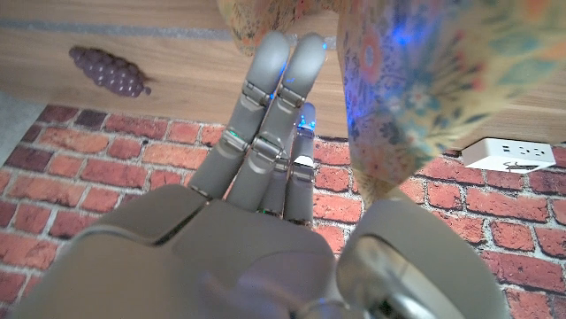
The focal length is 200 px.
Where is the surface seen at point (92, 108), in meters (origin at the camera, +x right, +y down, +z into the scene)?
(-0.584, -0.160, 0.591)

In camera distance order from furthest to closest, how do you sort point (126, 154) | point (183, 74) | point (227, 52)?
point (126, 154) → point (183, 74) → point (227, 52)

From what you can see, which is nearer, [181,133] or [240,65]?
[240,65]

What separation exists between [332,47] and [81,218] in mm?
686

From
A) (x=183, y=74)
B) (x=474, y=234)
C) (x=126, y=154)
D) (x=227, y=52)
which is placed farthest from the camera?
(x=126, y=154)

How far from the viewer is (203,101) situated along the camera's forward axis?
483 millimetres

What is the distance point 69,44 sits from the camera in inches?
14.86

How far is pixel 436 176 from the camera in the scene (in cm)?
51.4

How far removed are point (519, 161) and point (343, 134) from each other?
386mm

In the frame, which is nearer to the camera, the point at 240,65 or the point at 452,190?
the point at 240,65

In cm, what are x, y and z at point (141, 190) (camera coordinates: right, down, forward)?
(-38.2, 5.8, 51.8)

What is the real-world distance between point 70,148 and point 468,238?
1071mm

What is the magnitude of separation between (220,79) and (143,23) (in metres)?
0.14

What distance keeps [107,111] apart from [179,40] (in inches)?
17.45

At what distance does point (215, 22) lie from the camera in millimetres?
298

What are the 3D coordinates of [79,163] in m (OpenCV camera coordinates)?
(-0.575, -0.007, 0.545)

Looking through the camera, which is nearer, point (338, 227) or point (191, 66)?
point (191, 66)

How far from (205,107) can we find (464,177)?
0.69 m

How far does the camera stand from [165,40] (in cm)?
33.9

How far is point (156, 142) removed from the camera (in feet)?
1.84

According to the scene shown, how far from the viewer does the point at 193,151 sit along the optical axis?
54.8 cm

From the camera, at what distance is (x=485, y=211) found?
0.48 m

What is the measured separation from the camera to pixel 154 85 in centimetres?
45.1
